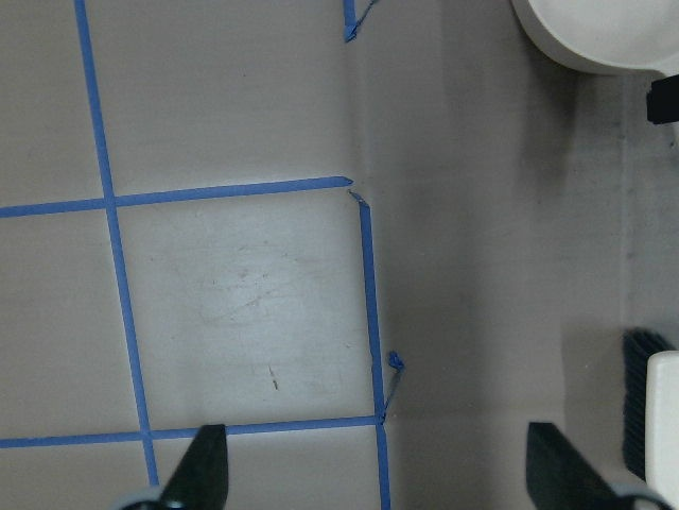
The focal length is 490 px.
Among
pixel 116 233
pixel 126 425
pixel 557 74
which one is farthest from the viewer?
pixel 126 425

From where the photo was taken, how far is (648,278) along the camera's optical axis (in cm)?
46.4

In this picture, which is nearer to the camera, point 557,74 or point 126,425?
point 557,74

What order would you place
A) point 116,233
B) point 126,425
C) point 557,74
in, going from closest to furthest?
point 557,74
point 116,233
point 126,425

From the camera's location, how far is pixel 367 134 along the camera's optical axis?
450 millimetres

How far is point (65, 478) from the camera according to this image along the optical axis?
20.23 inches

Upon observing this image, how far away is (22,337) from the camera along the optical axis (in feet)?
1.606

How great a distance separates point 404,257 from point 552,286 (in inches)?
5.63

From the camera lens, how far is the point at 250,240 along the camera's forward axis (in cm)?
46.8

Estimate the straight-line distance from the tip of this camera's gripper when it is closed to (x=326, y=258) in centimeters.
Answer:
31.5

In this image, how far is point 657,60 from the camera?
43.0 cm

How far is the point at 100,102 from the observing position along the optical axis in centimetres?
45.2

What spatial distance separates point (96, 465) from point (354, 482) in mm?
269

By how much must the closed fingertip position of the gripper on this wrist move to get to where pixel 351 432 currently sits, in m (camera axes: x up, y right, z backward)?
(-0.120, -0.003, -0.337)

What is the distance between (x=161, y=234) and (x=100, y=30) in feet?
0.623

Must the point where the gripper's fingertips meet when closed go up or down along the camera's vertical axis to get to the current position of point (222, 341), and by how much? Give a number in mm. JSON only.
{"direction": "down", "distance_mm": 26}

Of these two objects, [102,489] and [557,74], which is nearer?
[557,74]

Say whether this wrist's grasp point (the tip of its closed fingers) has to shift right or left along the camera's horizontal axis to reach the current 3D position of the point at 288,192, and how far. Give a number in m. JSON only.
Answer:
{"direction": "left", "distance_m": 0.063}

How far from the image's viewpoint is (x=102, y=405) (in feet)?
1.638

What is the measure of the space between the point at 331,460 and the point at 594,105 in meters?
0.422

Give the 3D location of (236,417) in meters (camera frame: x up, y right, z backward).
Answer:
(-0.161, -0.107, -0.497)

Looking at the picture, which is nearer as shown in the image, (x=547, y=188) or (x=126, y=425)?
(x=547, y=188)

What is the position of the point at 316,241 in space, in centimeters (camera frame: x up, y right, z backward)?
(1.5, -2.4, -46.7)

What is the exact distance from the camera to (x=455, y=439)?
19.51 inches

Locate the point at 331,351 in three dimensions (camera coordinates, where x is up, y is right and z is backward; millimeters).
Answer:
(-92, -10, -484)

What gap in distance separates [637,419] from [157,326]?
47.9cm

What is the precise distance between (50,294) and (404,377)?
35.8 cm
